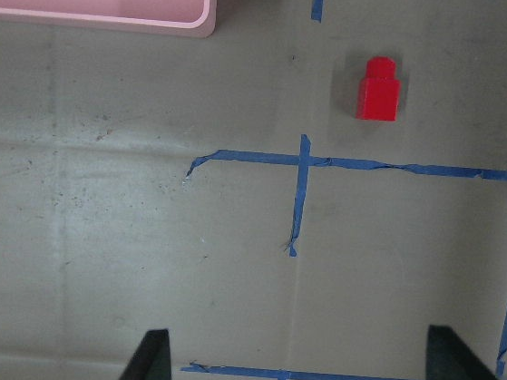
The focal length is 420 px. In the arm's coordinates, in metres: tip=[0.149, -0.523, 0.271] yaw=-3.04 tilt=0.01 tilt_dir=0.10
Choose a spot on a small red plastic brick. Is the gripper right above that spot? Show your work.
Small red plastic brick: pixel (378, 94)
Where the gripper would land: (279, 211)
Error right in the image ≈ 0.092 m
Error up in the image ≈ 0.112 m
Image right, in the arm's axes = (cos(yaw), sin(yaw)) = (cos(-3.04), sin(-3.04)) = (-0.995, -0.101)
Image up, in the arm's axes = (-sin(yaw), cos(yaw)) = (0.101, -0.995)
Move = error right * image right + error up * image up = 0.092 * (-0.995, -0.101) + 0.112 * (0.101, -0.995) = (-0.080, -0.121) m
Goal = tip + move = (0.149, -0.523) + (-0.080, -0.121) = (0.069, -0.644) m
Distance to move = sqrt((-0.080)^2 + (-0.121)^2) = 0.145 m
Lined up (within 0.02 m)? 0.145 >= 0.02, so no
